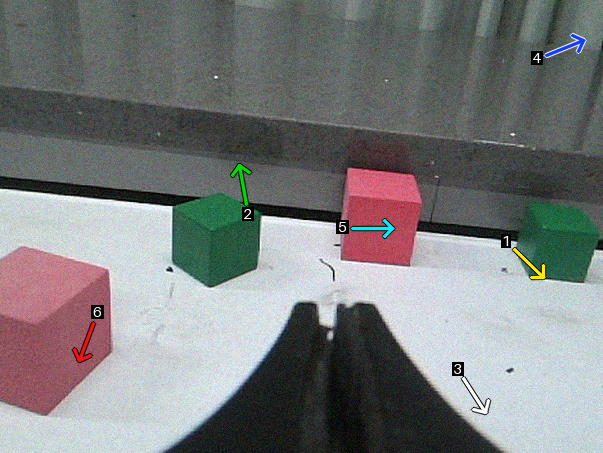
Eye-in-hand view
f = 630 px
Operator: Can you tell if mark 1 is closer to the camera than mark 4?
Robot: yes
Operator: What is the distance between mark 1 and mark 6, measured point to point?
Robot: 0.367 m
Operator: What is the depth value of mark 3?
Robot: 0.377 m
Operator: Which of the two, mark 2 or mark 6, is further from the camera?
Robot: mark 2
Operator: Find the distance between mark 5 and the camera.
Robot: 0.508 m
